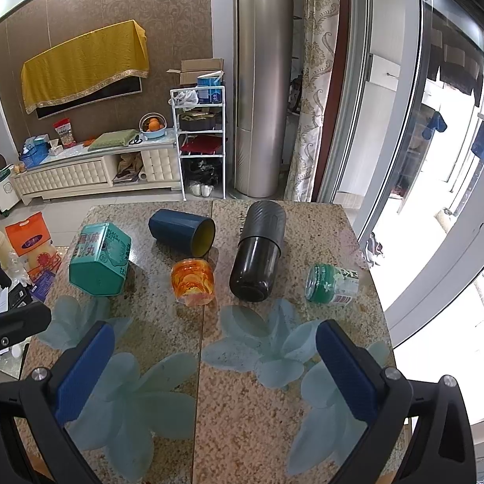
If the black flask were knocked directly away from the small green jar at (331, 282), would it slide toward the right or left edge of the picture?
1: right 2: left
2
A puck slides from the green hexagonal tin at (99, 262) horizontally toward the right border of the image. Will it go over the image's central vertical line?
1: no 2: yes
2
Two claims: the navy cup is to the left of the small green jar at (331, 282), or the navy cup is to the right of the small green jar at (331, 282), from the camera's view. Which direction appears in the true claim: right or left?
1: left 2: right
1
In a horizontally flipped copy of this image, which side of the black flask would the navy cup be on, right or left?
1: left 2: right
2
